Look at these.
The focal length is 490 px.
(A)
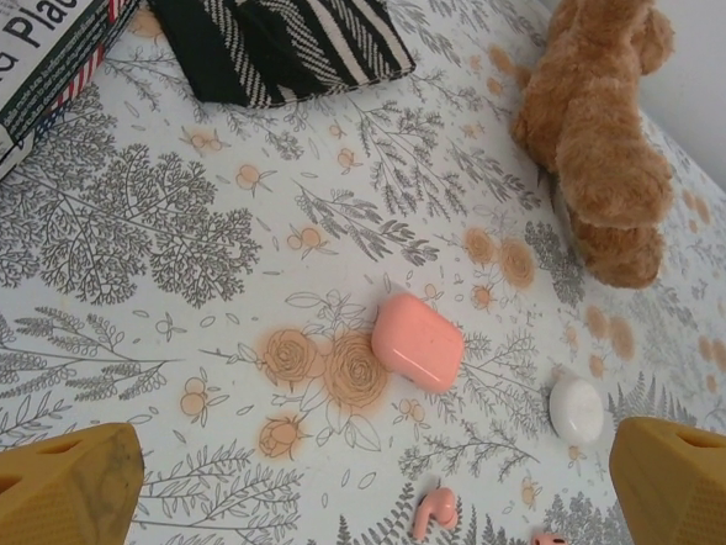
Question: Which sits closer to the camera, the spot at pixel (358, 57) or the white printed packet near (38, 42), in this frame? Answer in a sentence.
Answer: Between the spot at pixel (358, 57) and the white printed packet near (38, 42), the one that comes first in depth is the white printed packet near (38, 42).

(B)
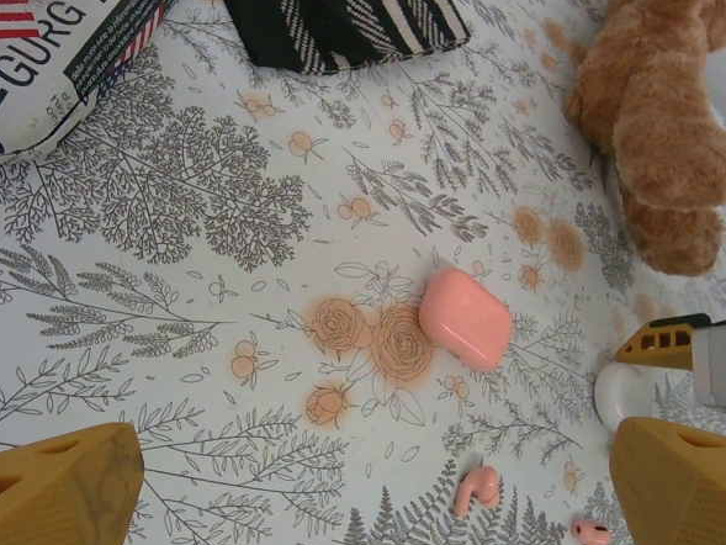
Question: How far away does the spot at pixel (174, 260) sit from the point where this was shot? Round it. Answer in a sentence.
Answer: From where the picture was taken, the spot at pixel (174, 260) is about 8 inches away.

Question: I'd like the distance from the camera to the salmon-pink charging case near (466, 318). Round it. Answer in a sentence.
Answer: The salmon-pink charging case near (466, 318) has a depth from the camera of 11 inches.

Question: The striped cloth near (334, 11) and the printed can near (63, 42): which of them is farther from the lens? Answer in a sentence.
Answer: Of the pair the striped cloth near (334, 11) and the printed can near (63, 42), the one farther out is the striped cloth.

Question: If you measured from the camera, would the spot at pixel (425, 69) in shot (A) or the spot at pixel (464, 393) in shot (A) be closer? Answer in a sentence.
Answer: Depth-wise, of the spot at pixel (425, 69) in shot (A) and the spot at pixel (464, 393) in shot (A), the nearer is the spot at pixel (464, 393) in shot (A).

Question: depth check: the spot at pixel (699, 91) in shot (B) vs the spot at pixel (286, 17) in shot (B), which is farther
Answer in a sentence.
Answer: Comparing the spot at pixel (286, 17) in shot (B) and the spot at pixel (699, 91) in shot (B), the more distant object is the spot at pixel (699, 91) in shot (B).

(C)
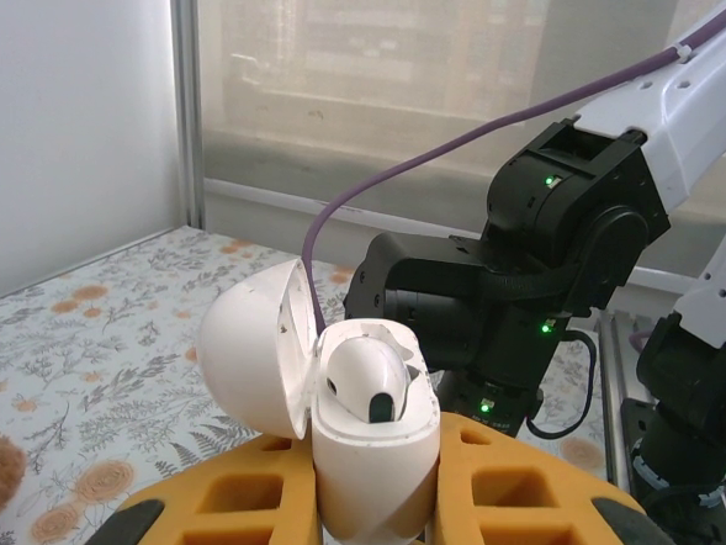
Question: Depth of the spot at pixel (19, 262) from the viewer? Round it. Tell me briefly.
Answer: The spot at pixel (19, 262) sits 26 inches from the camera.

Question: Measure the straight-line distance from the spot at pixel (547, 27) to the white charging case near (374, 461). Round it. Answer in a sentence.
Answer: Taking depth into account, the spot at pixel (547, 27) and the white charging case near (374, 461) are 29 inches apart.

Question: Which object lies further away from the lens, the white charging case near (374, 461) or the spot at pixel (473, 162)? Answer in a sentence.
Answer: As for the white charging case near (374, 461) and the spot at pixel (473, 162), the farther away is the spot at pixel (473, 162).

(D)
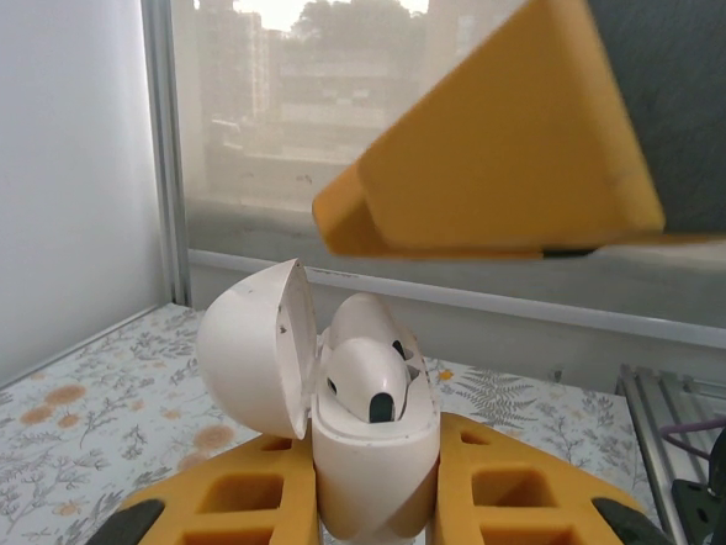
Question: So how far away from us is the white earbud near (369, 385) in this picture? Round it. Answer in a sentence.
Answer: The white earbud near (369, 385) has a depth from the camera of 3 inches.

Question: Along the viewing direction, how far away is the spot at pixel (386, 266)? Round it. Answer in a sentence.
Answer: The camera's distance to the spot at pixel (386, 266) comes out to 31 inches.

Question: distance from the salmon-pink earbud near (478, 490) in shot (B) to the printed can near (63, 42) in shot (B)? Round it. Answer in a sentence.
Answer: The distance separating the salmon-pink earbud near (478, 490) in shot (B) and the printed can near (63, 42) in shot (B) is roughly 11 inches.

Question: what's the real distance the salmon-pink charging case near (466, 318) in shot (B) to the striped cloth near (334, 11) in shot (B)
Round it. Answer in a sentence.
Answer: The vector from the salmon-pink charging case near (466, 318) in shot (B) to the striped cloth near (334, 11) in shot (B) has a length of 7 inches.

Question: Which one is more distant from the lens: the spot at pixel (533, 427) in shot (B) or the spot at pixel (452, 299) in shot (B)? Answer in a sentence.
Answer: Between the spot at pixel (533, 427) in shot (B) and the spot at pixel (452, 299) in shot (B), the object deeper in the scene is the spot at pixel (533, 427) in shot (B).

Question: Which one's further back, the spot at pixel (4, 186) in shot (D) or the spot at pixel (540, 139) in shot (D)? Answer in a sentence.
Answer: In terms of distance to the camera, between the spot at pixel (4, 186) in shot (D) and the spot at pixel (540, 139) in shot (D) the larger belongs to the spot at pixel (4, 186) in shot (D).

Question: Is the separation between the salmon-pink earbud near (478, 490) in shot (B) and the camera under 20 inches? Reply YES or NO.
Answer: YES

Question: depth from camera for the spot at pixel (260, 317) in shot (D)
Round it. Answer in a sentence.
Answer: Seen from the camera, the spot at pixel (260, 317) in shot (D) lies at a depth of 3 inches.

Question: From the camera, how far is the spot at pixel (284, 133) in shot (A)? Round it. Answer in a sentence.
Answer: The distance between the lens and the spot at pixel (284, 133) in shot (A) is 11 inches.

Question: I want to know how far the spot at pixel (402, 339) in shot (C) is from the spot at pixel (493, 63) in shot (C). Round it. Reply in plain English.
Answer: Straight-line distance, the spot at pixel (402, 339) in shot (C) to the spot at pixel (493, 63) in shot (C): 28 inches.

